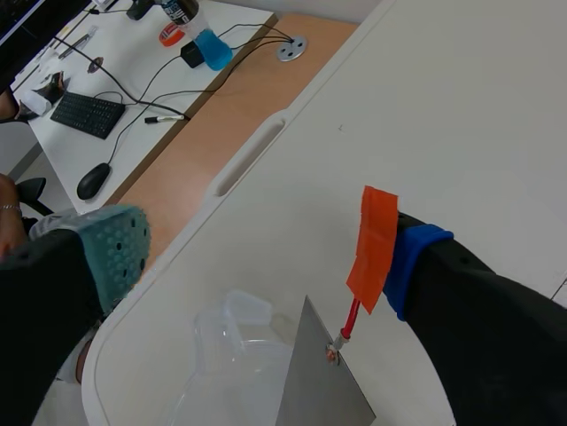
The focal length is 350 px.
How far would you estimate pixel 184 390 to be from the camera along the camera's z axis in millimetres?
277

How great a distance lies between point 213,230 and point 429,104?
0.23 meters

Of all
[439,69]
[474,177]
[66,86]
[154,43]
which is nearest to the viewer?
[474,177]

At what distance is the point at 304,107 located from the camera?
356 mm

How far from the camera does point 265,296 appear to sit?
28.2cm

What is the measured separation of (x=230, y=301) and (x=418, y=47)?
0.29m

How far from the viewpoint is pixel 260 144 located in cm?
37.4

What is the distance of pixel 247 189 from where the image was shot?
0.34 m

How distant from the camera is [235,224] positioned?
0.33 m

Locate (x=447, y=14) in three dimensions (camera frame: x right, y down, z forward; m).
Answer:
(0.153, -0.188, 0.328)

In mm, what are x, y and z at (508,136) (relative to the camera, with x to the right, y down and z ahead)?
(162, -55, 252)

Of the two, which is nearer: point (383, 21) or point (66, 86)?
point (383, 21)

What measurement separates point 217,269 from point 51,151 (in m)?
1.04

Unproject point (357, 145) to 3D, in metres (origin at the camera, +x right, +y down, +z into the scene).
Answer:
(0.061, -0.058, 0.308)

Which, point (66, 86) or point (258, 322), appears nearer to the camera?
point (258, 322)

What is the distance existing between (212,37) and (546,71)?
738mm

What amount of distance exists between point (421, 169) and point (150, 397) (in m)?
0.29

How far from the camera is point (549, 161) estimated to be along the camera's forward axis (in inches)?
9.11

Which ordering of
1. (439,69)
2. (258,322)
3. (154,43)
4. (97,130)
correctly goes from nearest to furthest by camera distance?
1. (258,322)
2. (439,69)
3. (97,130)
4. (154,43)

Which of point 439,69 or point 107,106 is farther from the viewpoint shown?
point 107,106

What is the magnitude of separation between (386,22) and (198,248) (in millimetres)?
301

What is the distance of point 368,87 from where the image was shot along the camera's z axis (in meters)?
0.33

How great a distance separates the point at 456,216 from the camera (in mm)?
244
